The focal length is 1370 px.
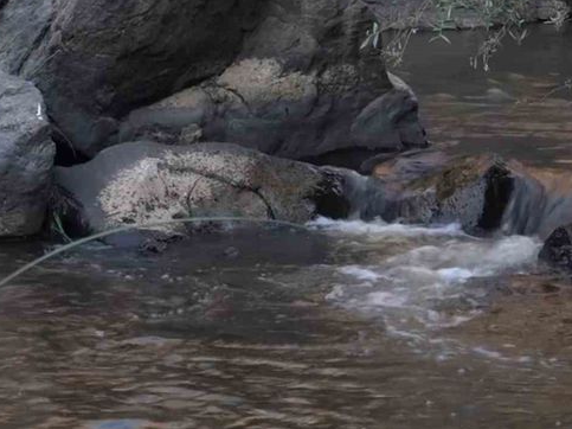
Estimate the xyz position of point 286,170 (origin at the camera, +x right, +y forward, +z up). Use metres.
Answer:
(0.00, 9.06, 0.29)

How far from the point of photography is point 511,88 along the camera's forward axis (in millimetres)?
13413

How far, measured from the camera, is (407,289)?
721cm

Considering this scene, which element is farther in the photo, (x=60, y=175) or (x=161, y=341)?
(x=60, y=175)

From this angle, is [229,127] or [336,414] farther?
[229,127]

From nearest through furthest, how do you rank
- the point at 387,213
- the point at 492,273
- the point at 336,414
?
the point at 336,414
the point at 492,273
the point at 387,213

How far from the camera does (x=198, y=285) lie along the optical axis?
7366 millimetres

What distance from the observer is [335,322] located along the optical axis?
6.57m

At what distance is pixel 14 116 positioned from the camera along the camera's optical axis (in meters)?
8.60

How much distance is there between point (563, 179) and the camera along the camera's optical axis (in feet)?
29.5

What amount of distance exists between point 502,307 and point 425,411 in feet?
5.34

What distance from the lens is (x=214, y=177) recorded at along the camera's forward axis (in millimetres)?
8798

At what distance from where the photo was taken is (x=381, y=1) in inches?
652

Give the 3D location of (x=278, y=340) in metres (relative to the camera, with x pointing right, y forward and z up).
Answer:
(-0.03, 6.32, -0.58)

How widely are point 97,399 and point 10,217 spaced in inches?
121

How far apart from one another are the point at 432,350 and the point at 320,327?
626 millimetres

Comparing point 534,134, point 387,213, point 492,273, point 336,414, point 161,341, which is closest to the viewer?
point 336,414

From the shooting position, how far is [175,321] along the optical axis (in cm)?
667

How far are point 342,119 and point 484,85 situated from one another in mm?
3650

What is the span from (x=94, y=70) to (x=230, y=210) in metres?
1.75

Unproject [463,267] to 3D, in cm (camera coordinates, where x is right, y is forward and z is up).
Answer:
(100, 770, -30)

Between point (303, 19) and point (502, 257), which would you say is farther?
point (303, 19)

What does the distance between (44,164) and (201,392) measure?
3243 millimetres
